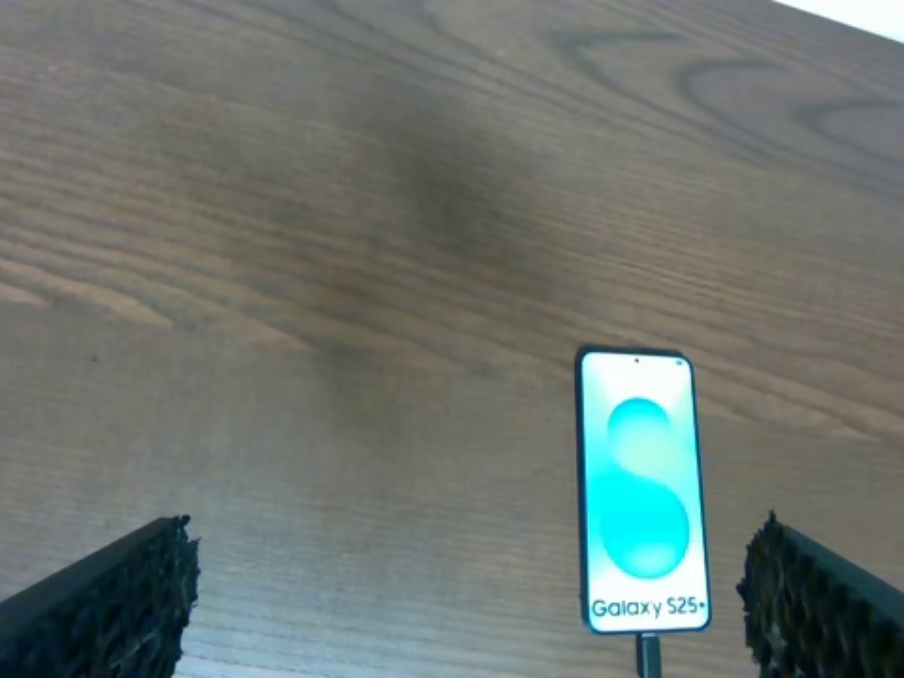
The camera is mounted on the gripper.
Left/right offset of the phone at (645,556) with respect to the end effector? 10cm right or so.
State the up/down offset of the phone at (645,556) from the gripper's pointing line in the gripper frame. Roughly 19cm down.
Distance of the phone at (645,556) from the lens? Roughly 34cm from the viewpoint.
